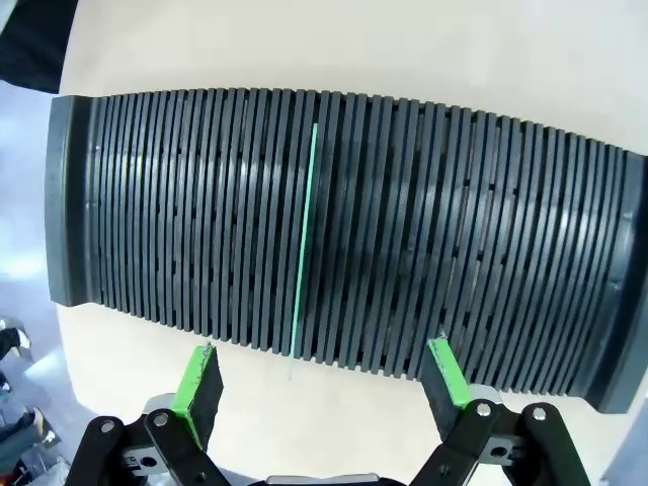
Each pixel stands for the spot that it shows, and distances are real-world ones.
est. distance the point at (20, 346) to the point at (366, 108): 240.3 centimetres
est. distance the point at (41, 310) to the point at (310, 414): 191.1 centimetres
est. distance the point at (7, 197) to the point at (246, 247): 205.0 centimetres
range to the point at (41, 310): 149.7 centimetres
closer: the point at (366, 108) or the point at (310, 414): the point at (366, 108)
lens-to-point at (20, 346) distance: 160.8 centimetres
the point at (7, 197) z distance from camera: 143.5 centimetres
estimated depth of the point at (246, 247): 24.1 centimetres
